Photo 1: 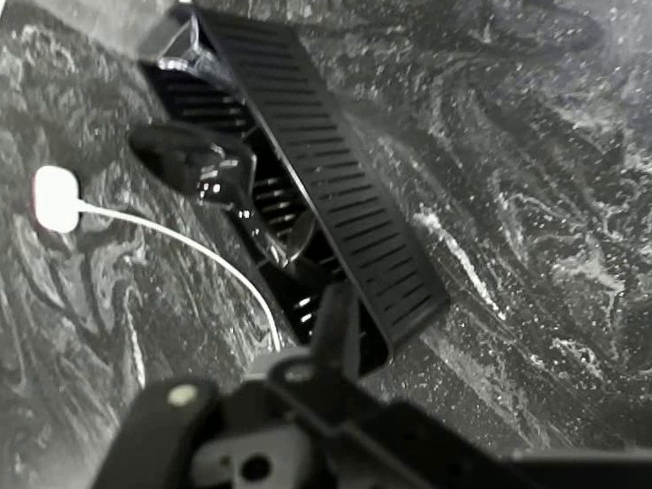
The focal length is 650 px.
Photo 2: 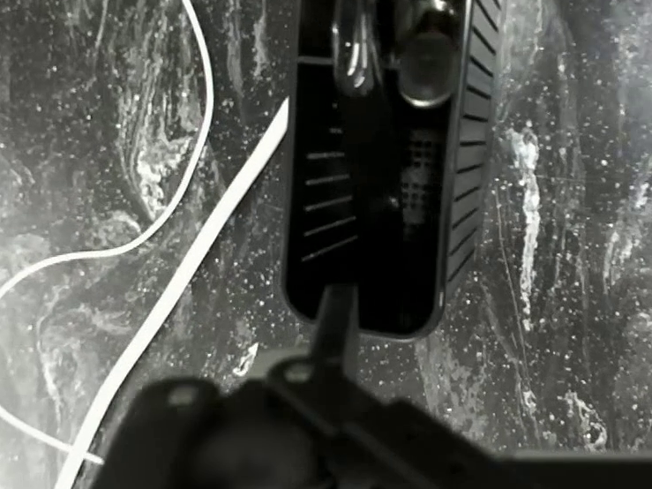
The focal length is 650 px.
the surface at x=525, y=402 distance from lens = 0.332 meters.
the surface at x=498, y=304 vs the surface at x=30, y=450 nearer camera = The surface at x=498, y=304.
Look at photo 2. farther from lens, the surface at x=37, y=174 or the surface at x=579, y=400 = The surface at x=37, y=174.
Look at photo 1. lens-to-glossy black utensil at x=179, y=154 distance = 0.372 meters.
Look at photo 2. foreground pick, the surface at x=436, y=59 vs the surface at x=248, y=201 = The surface at x=436, y=59.
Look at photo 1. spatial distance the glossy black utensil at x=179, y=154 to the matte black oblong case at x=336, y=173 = 0.118 meters.
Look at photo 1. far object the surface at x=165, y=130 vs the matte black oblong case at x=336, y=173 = The matte black oblong case at x=336, y=173.
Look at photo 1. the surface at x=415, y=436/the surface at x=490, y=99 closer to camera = The surface at x=415, y=436.
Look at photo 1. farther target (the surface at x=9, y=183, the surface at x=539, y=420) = The surface at x=9, y=183.
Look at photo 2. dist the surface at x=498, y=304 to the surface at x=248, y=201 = 0.154 meters.
